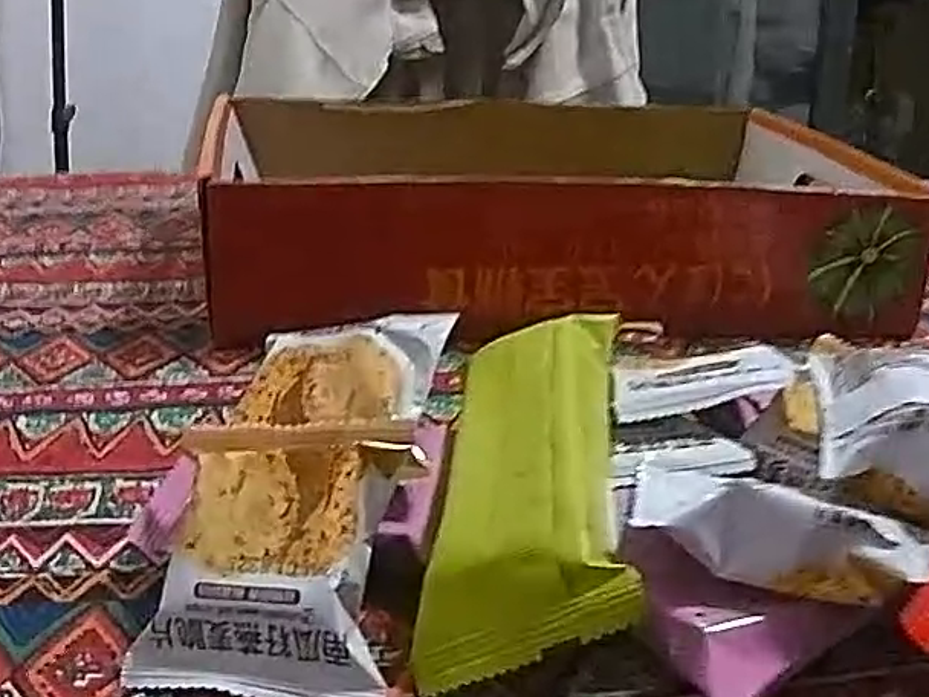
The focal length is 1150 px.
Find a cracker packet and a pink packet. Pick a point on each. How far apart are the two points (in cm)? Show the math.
Cracker packet: pixel (767, 535), depth ≈ 26.0 cm
Pink packet: pixel (734, 639), depth ≈ 25.3 cm
Gap in the image plane ≈ 2.5 cm
Depth gap = 26.0 − 25.3 = 0.7 cm
Straight-line distance = √(gap in the image plane² + depth gap²) = √(2.5² + 0.7²) = 2.6 cm
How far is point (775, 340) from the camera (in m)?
0.50
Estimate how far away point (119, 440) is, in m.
0.37
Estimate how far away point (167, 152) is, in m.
1.89
